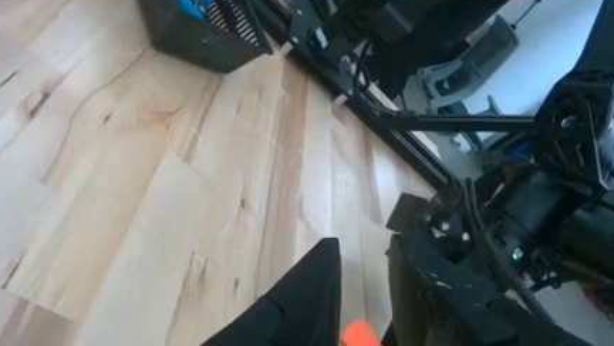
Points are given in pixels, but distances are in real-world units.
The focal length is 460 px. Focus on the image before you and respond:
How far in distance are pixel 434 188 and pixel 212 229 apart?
1.733 feet

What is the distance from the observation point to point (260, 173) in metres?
0.418

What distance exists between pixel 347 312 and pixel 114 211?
21.2 centimetres

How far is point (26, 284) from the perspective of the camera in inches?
8.69

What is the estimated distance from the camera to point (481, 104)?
3.175 m

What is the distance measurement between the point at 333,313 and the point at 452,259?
283 millimetres

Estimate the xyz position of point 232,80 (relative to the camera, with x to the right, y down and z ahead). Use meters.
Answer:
(-0.076, -0.095, 0.477)

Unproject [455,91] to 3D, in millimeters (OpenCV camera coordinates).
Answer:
(976, -532, 2981)

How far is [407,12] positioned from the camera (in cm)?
56.5

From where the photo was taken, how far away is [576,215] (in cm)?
33.1

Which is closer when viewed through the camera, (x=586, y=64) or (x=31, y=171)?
(x=31, y=171)

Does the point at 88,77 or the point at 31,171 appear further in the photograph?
the point at 88,77

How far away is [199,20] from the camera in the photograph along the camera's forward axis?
1.267 feet

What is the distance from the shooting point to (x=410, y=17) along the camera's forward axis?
570 mm

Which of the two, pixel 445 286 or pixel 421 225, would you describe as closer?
pixel 445 286

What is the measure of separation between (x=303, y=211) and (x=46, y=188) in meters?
0.228

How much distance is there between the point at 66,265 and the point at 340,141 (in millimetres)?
400

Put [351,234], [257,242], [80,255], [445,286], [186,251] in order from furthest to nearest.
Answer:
[351,234]
[257,242]
[186,251]
[80,255]
[445,286]

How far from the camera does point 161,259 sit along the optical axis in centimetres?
28.5

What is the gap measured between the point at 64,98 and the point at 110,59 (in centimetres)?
6.8

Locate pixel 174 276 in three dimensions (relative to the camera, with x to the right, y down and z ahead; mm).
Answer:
(-81, 63, 285)

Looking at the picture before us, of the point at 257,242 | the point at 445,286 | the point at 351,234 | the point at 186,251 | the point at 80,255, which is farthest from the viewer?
the point at 351,234

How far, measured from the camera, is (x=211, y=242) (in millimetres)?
324
